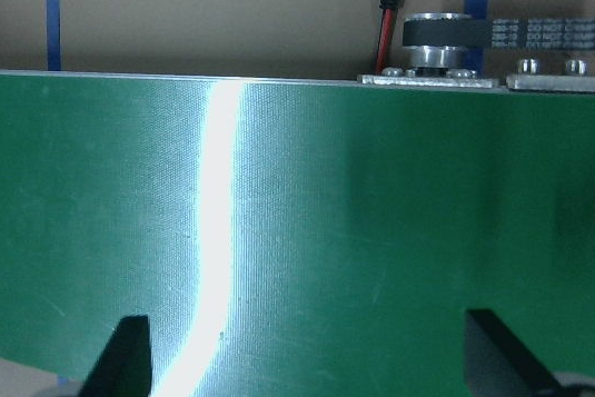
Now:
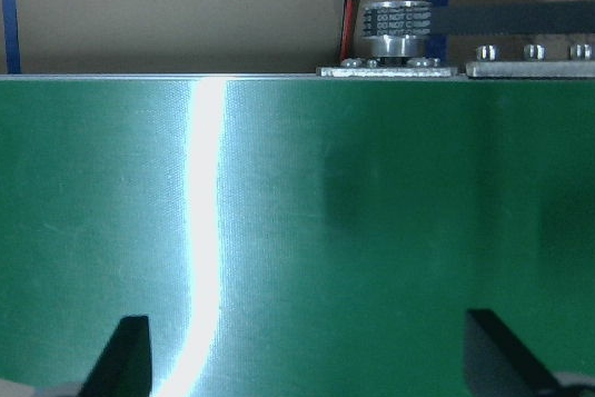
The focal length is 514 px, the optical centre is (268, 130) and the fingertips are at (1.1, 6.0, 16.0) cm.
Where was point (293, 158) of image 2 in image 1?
[312, 160]
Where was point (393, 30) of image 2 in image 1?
[433, 41]
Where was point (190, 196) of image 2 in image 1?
[202, 194]
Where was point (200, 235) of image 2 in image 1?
[211, 232]
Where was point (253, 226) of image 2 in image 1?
[266, 225]
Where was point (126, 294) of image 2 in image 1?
[131, 288]
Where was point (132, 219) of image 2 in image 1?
[142, 215]
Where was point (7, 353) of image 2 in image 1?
[12, 338]
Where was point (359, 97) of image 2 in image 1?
[397, 105]
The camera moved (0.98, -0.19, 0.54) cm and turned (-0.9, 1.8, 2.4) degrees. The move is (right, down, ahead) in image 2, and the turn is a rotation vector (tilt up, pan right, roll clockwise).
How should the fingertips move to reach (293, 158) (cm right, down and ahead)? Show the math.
In image 1: (312, 160)
Lens distortion: small
With the camera's turn undone = (312, 160) rotated by (0.9, -1.8, -2.4) degrees = (297, 150)
Shift in y = 150 - 158 = -8 px, too small to triangulate
Depth ≈ 19.6 cm
Right of the camera = (x - centre x) × depth / focal length = (293 - 268) × 19.6 / 514 = 1.0 cm
Down from the camera = (y - centre y) × depth / focal length = (158 - 130) × 19.6 / 514 = 1.1 cm
From the fingertips = (right, down, depth) - fingertips = (1.0, 1.1, 19.6) - (1.1, 6.0, 16.0) = (-0.1, -4.9, 3.6) cm
Would closing now pinch that exact spot? no
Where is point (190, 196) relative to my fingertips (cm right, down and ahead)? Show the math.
In image 1: (202, 194)
Lens distortion: small
With the camera's turn undone = (202, 194) rotated by (0.9, -1.8, -2.4) degrees = (188, 189)
Shift in y = 189 - 196 = -7 px, too small to triangulate
Depth ≈ 21.2 cm
Right of the camera = (x - centre x) × depth / focal length = (190 - 268) × 21.2 / 514 = -3.2 cm
Down from the camera = (y - centre y) × depth / focal length = (196 - 130) × 21.2 / 514 = 2.7 cm
From the fingertips = (right, down, depth) - fingertips = (-3.2, 2.7, 21.2) - (1.1, 6.0, 16.0) = (-4.3, -3.3, 5.2) cm
Would closing now pinch that exact spot? no
